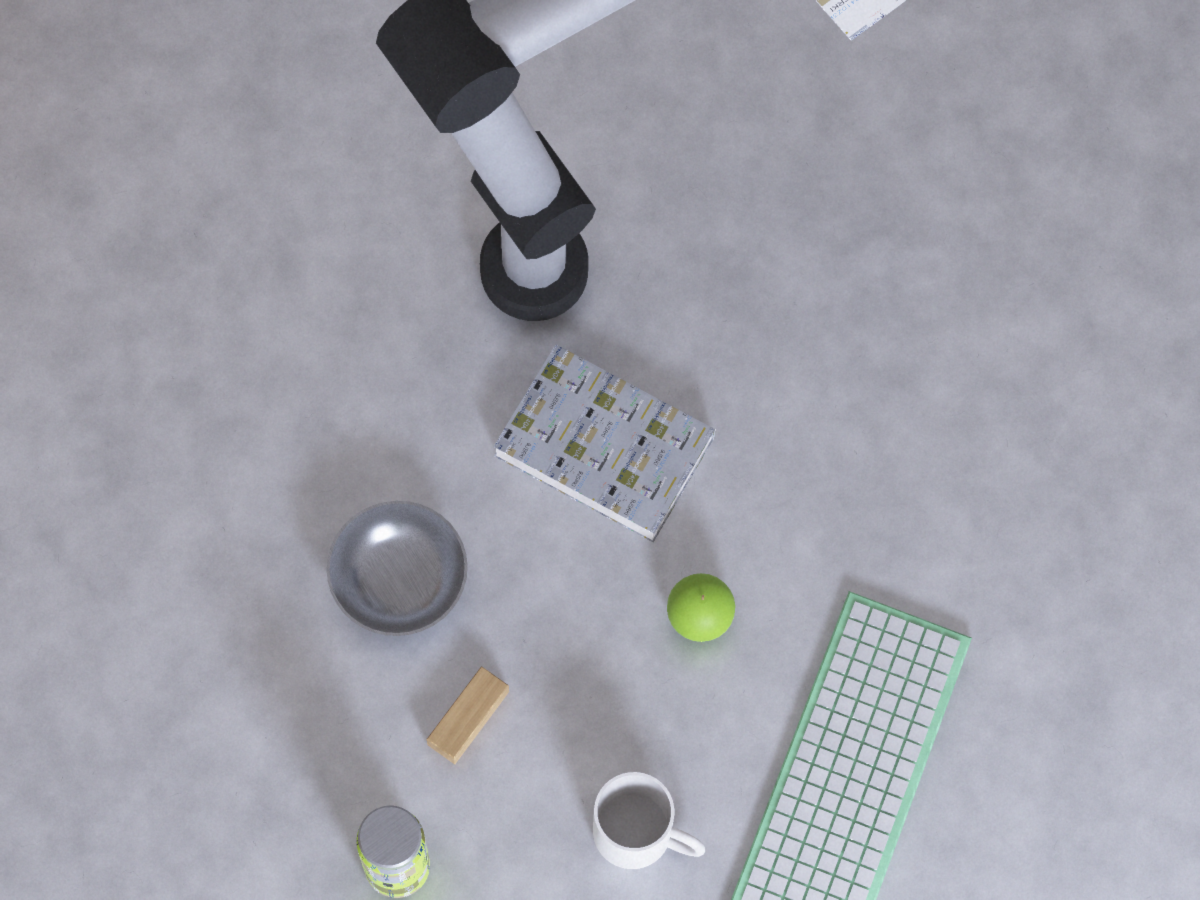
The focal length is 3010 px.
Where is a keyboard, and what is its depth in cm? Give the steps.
Location: (854, 757)
Edges: (790, 745), (914, 792)
Span in pixels = sqrt((914 - 790)^2 + (792 - 745)^2) = 133 px
Actual span: about 12.9 cm
Depth = focal length * actual span / span in pixels = 3010 * 12.9 / 133 = 291.9 cm
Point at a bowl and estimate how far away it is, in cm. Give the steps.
Location: (397, 568)
Edges: (327, 568), (466, 568)
Span in pixels = 466 - 327 = 139 px
Actual span: about 13.7 cm
Depth = focal length * actual span / span in pixels = 3010 * 13.7 / 139 = 296.7 cm
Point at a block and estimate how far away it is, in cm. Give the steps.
Location: (468, 715)
Edges: (439, 753), (496, 677)
Span in pixels = sqrt((496 - 439)^2 + (753 - 677)^2) = 95 px
Actual span: about 9.4 cm
Depth = focal length * actual span / span in pixels = 3010 * 9.4 / 95 = 297.8 cm
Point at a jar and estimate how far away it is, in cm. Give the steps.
Location: (393, 851)
Edges: (361, 861), (425, 841)
Span in pixels = sqrt((425 - 361)^2 + (861 - 841)^2) = 67 px
Actual span: about 6.1 cm
Depth = focal length * actual span / span in pixels = 3010 * 6.1 / 67 = 274.0 cm
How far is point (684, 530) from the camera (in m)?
3.019
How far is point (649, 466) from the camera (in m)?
3.008
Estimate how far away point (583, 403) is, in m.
3.028
